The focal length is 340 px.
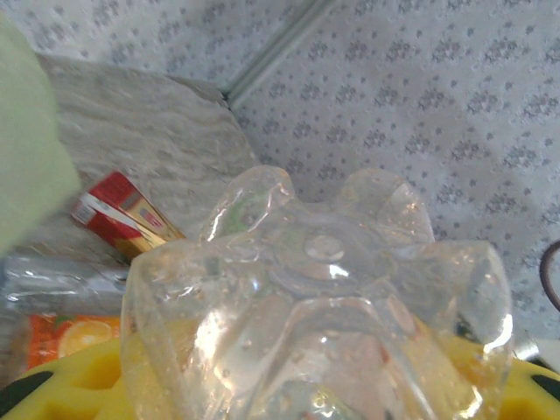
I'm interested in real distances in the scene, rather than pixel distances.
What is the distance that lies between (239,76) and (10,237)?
2.584 feet

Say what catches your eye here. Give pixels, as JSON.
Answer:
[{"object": "clear plastic bottle", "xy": [324, 298]}]

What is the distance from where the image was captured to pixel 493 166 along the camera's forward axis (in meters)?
0.615

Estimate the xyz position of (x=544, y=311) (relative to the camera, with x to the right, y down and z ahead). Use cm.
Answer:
(47.2, 18.4, 61.5)

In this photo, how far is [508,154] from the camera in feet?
1.965

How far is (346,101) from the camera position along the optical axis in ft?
2.406

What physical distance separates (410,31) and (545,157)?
32.7 cm

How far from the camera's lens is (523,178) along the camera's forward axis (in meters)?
0.595

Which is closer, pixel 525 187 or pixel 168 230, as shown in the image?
pixel 168 230

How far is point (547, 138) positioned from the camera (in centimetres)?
56.8

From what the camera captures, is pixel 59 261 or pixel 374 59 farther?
pixel 374 59

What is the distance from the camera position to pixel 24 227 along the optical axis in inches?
4.74

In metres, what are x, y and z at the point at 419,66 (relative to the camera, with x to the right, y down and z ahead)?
(0.257, -0.274, 0.647)

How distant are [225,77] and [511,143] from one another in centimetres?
61.3

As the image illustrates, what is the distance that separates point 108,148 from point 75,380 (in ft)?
1.687

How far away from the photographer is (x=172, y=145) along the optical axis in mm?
608

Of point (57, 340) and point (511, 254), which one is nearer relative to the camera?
point (57, 340)

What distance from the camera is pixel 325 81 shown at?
29.48 inches
